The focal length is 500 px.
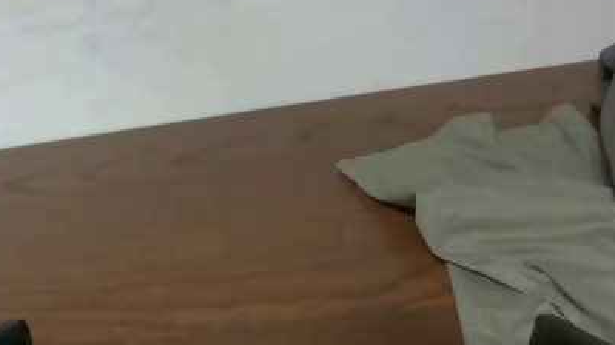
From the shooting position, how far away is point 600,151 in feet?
1.336

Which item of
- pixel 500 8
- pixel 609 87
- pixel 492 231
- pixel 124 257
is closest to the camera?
pixel 492 231

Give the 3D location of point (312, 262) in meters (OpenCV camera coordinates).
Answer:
(0.003, 0.065, 0.364)

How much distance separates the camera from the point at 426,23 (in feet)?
1.895

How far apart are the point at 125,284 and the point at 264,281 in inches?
4.22

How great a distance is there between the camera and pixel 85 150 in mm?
583

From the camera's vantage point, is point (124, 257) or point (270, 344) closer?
point (270, 344)

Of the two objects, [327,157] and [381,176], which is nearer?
[381,176]

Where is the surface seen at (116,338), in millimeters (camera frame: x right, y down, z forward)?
(-127, 110, 323)

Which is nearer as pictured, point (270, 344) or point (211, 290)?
point (270, 344)

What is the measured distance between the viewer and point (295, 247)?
382 mm

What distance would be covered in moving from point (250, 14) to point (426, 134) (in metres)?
0.234

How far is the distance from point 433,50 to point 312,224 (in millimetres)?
301

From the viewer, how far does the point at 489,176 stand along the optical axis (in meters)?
0.374

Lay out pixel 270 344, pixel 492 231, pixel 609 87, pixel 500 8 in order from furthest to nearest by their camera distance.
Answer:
pixel 500 8
pixel 609 87
pixel 492 231
pixel 270 344

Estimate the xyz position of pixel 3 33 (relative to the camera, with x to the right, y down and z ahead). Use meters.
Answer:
(-0.345, -0.159, 0.546)

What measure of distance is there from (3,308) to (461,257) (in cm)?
33.4

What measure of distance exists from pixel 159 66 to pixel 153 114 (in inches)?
2.47

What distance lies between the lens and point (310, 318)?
31.9 cm

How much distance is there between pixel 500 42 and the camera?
595mm

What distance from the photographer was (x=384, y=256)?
14.24 inches

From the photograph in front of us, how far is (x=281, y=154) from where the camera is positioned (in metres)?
0.511

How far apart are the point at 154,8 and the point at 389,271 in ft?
1.280
